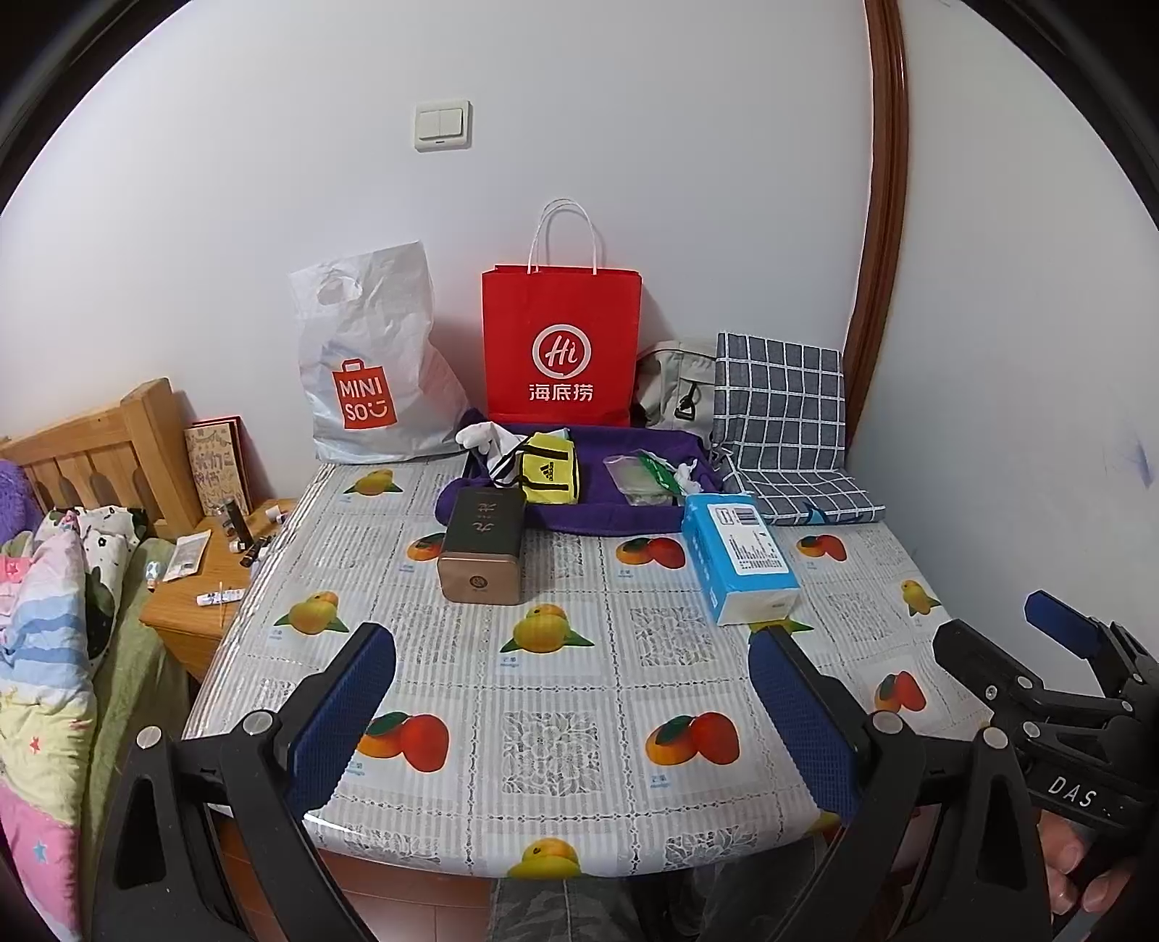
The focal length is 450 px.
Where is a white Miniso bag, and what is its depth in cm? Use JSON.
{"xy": [384, 393], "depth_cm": 55.2}
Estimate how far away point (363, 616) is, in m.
0.42
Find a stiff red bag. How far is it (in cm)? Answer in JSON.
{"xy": [561, 332], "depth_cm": 61.2}
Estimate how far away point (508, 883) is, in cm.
25.3
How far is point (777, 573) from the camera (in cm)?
42.4
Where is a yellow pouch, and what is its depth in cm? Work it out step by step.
Position in the image: (549, 469)
Edges: (521, 468), (578, 468)
Apparent span = 578 - 521 = 57 px
Physical span ≈ 7.6 cm
Depth = focal length · physical span / apparent span = 450 · 7.6 / 57 = 60.0 cm
